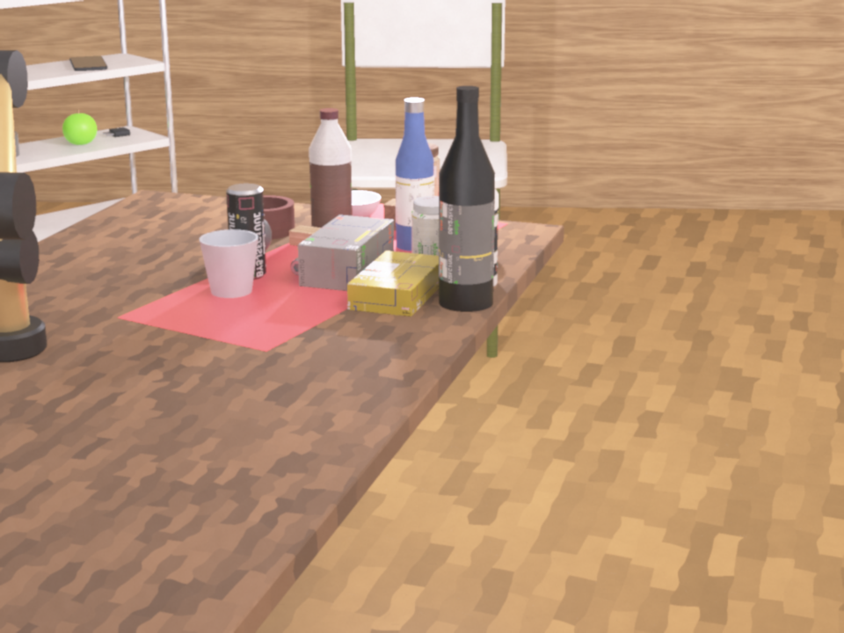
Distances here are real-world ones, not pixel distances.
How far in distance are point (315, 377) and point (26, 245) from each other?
0.39m

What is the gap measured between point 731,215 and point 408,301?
3013 millimetres

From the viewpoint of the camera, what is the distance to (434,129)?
4.73 meters

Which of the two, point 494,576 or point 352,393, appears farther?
point 494,576

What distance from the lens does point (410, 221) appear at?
2.16 meters

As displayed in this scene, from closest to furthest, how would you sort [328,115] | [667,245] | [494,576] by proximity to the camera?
1. [328,115]
2. [494,576]
3. [667,245]

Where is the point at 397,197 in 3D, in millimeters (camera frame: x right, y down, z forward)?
(-37, -184, 2166)

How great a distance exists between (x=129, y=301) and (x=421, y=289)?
0.41 metres

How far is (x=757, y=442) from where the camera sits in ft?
9.91

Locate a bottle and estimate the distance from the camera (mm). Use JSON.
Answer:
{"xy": [466, 214], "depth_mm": 1870}

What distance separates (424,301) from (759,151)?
9.924ft

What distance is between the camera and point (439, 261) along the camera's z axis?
75.81 inches

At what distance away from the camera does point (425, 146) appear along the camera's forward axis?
2.14m

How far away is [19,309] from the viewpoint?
1750mm

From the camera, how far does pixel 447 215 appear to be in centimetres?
188.3

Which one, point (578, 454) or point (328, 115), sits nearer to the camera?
point (328, 115)

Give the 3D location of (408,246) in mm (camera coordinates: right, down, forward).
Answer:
(-21, -109, 2179)

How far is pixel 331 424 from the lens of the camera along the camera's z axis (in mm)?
1570
